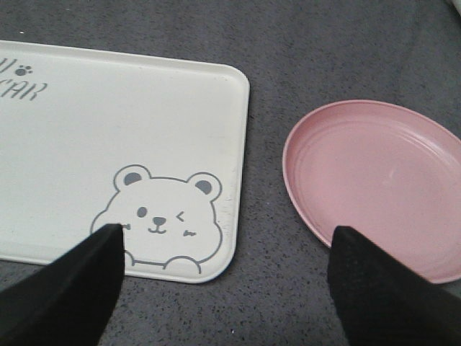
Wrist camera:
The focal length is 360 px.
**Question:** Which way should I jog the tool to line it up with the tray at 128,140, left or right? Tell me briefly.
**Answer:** left

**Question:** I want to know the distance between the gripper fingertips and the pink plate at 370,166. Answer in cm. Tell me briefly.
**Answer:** About 29.0 cm from the pink plate at 370,166.

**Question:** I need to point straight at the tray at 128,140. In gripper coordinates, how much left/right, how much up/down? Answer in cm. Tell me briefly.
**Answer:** The gripper should go 10.4 cm left and 4.2 cm down.

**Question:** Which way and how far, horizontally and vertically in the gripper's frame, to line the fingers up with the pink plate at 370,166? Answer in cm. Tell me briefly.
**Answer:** It's 14.7 cm right and 6.6 cm down.

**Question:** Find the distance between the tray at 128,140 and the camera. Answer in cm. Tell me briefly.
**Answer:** I'd estimate 37.5 cm.

